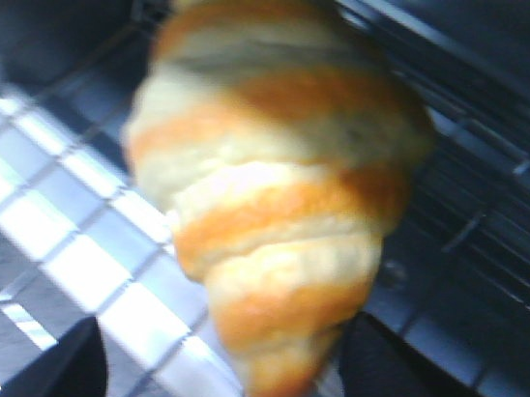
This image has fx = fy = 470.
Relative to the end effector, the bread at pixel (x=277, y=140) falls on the right.
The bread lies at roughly 4 inches from the camera.
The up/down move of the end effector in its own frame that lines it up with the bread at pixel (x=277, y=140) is 2 inches up.
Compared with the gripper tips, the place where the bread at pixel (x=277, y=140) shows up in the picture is higher.
